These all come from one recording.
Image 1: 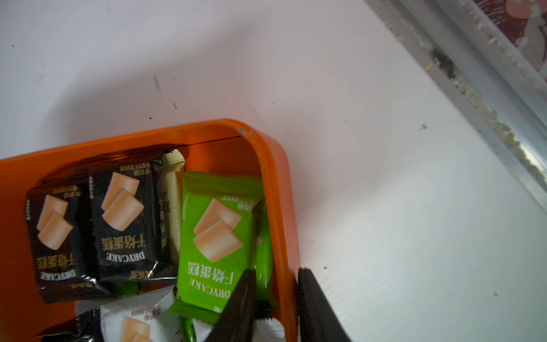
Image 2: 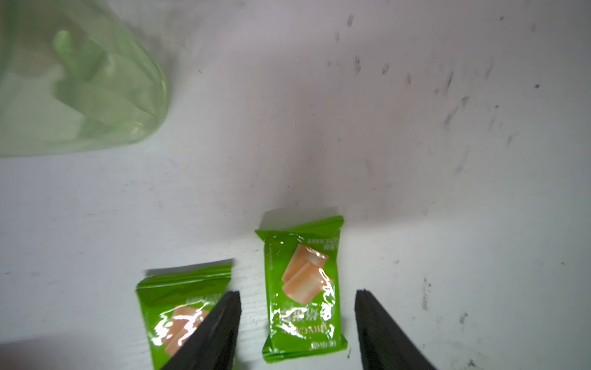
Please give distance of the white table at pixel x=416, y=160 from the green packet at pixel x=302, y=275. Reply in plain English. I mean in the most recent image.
That's roughly 9.8 centimeters.
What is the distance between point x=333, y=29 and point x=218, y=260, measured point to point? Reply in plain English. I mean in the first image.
My estimate is 14.4 centimeters.
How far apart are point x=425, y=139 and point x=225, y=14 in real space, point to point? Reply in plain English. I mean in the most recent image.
It comes to 14.0 centimeters.
